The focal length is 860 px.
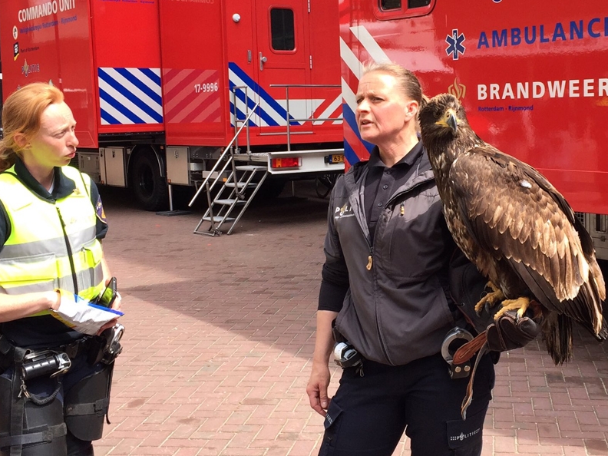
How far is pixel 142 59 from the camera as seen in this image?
1345cm

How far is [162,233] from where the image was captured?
12.6 metres

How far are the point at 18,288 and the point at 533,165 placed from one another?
12.4ft

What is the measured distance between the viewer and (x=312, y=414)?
198 inches

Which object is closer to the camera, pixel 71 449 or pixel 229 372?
pixel 71 449

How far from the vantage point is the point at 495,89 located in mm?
5943

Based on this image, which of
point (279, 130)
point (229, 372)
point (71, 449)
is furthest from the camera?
point (279, 130)

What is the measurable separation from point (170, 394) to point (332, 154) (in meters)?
7.69

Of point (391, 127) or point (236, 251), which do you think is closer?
point (391, 127)

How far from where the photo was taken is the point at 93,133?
13.4 metres

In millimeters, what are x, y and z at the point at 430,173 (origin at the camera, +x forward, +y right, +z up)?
(2596, 379, 162)

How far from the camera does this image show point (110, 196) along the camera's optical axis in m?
18.2

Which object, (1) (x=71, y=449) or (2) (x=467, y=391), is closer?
(2) (x=467, y=391)

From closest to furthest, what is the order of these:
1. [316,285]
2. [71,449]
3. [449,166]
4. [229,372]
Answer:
[449,166]
[71,449]
[229,372]
[316,285]

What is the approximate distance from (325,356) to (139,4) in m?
11.5

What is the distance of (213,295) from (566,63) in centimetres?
417

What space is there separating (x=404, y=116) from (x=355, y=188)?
0.28 metres

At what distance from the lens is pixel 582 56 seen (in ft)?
17.6

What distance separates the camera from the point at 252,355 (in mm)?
6276

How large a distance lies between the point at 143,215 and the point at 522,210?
12.9 metres

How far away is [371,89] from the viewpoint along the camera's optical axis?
2617mm

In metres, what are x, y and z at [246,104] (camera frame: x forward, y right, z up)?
(12.27, -0.81, 1.76)

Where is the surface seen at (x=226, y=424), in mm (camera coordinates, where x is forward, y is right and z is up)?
(4931, -446, -1127)
